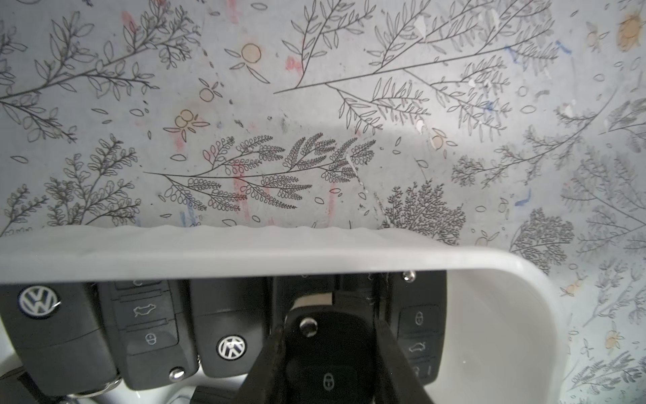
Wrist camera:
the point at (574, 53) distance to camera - 0.139 meters
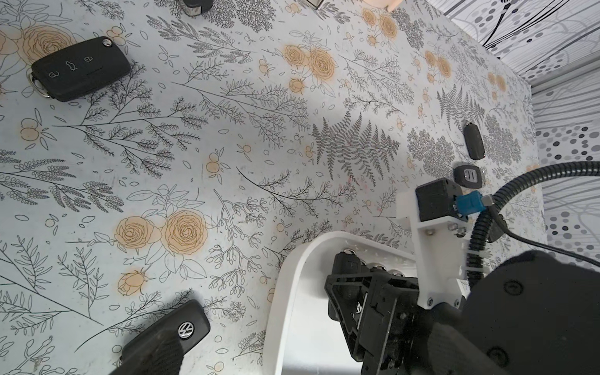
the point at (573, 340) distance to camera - 0.087 meters
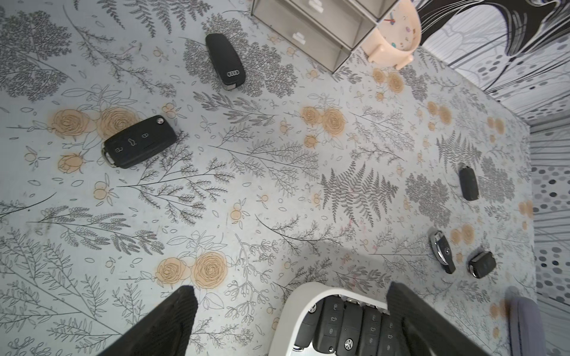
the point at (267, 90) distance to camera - 0.290 meters
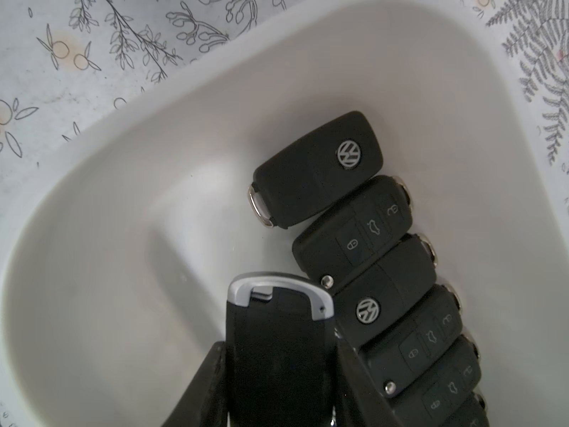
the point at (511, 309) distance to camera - 0.123 meters
